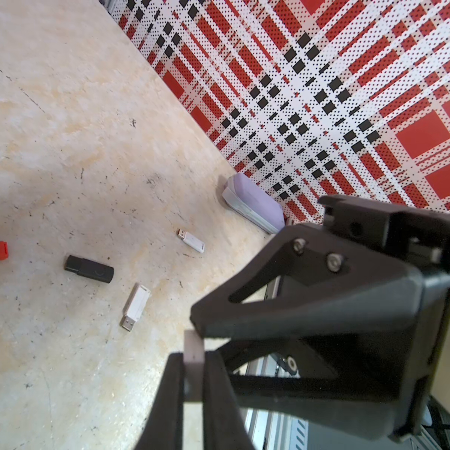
> If something were placed exactly halfway between the small white usb drive near (193, 341) and the black drive near (89, 268), would it appear to the right of the small white usb drive near (193, 341)?
No
> To tap the black drive near (89, 268) on the edge farthest from the gripper, which edge should the gripper aim for, left or right as seen by the camera?
Left
> Suppose the black drive near (89, 268) and the small white usb drive near (193, 341) were shifted, keeping their distances from the camera, so it looked straight through both. Which would be at the back, the small white usb drive near (193, 341) or the black drive near (89, 268)?
The black drive
